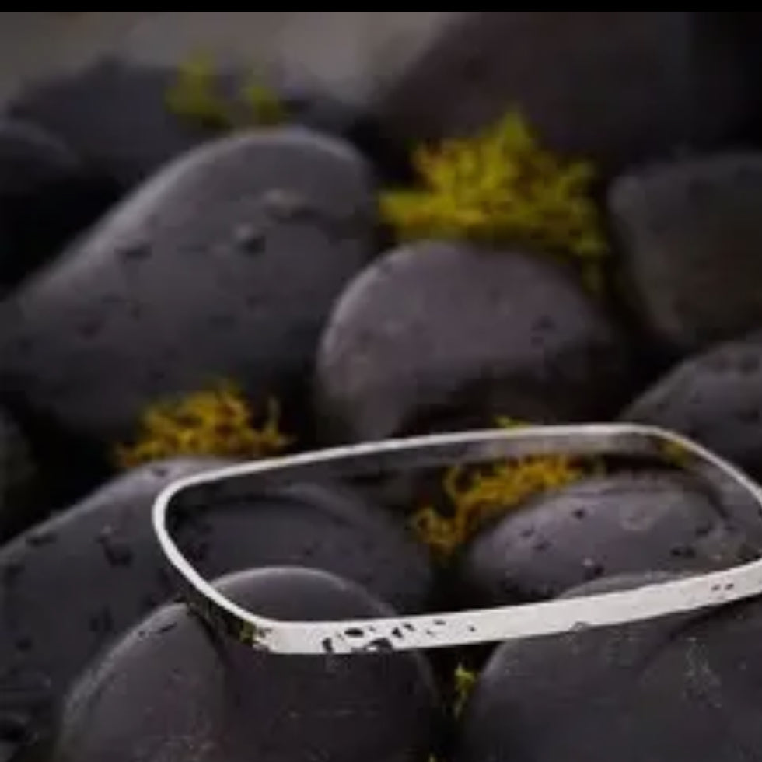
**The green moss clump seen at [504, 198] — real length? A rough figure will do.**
3 cm

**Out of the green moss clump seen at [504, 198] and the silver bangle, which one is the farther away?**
The green moss clump

